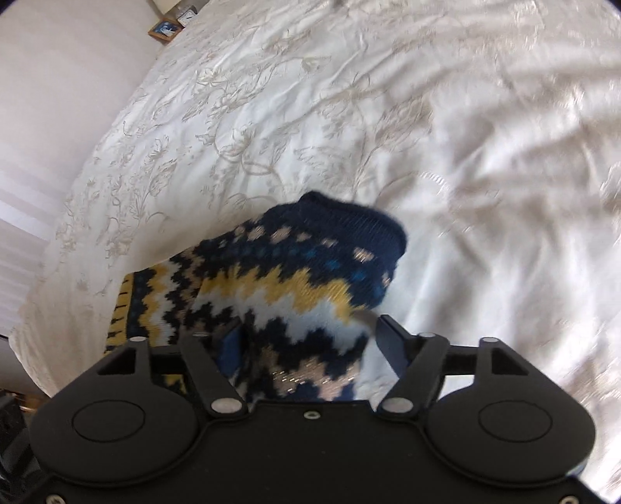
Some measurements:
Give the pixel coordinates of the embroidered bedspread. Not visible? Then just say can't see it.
(x=388, y=97)
